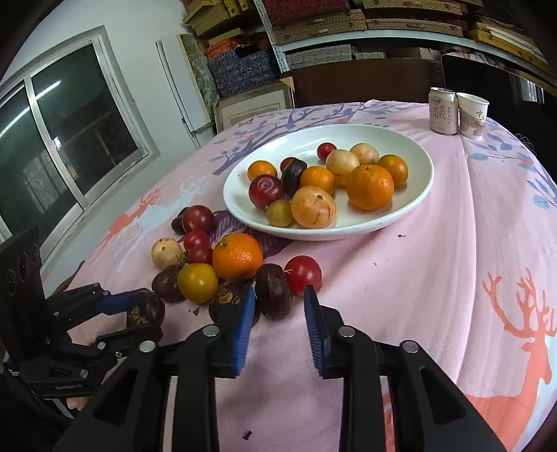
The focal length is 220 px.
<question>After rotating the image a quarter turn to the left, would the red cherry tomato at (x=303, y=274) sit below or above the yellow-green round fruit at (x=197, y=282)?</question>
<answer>above</answer>
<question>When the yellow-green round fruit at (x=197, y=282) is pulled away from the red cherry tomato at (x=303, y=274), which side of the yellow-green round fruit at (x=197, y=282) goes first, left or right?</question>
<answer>left</answer>
